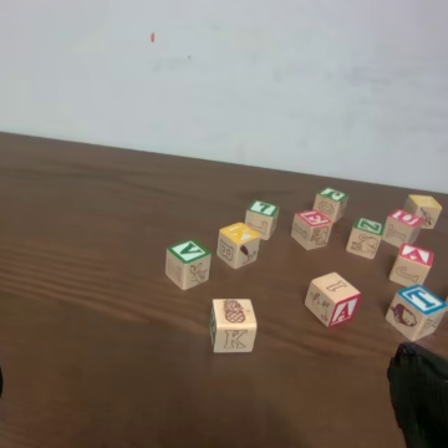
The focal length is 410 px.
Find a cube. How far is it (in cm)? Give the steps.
Position in the image: (234, 325)
Opposite edges: (233, 299), (233, 352)
Size in the image = 352 - 299 = 53 px
Real size ~ 4.0 cm
Depth = focal length * real size / size in the image = 410 * 4.0 / 53 = 30.9 cm
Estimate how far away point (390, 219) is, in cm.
44.7
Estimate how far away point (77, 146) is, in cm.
64.0
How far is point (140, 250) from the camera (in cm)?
41.3
